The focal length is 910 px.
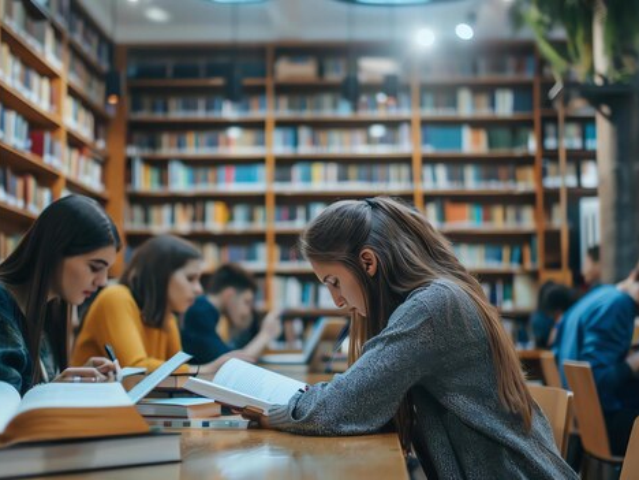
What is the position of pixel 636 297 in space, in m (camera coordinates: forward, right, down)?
(3.95, 1.36, 0.25)

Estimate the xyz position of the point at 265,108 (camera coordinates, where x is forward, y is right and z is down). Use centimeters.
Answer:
(767, -45, -110)

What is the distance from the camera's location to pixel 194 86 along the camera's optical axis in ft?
25.6

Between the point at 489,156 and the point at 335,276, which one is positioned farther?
the point at 489,156

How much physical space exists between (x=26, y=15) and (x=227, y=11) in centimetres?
213

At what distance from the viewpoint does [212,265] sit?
7594 millimetres

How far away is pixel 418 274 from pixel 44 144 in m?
4.66

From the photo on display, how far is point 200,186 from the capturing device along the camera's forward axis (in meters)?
7.62

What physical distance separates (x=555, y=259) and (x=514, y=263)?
333 millimetres

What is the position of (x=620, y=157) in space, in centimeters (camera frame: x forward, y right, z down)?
(513, 167, -45)

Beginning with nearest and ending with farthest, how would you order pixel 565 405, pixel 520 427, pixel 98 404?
pixel 98 404, pixel 520 427, pixel 565 405

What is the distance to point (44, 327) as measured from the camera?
211 cm

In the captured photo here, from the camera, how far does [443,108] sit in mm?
7679

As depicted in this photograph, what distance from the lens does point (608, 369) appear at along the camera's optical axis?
11.8 ft

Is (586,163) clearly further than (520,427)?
Yes

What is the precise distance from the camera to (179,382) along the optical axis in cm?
191

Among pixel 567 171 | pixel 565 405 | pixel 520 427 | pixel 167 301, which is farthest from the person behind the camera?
pixel 567 171

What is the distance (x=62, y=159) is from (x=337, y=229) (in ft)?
16.0

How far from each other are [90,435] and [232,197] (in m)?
6.76

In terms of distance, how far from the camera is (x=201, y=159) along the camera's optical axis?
7.79 metres

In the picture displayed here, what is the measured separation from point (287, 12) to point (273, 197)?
1.50 m

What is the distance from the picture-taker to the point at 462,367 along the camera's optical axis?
5.04ft

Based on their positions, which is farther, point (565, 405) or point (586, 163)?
point (586, 163)
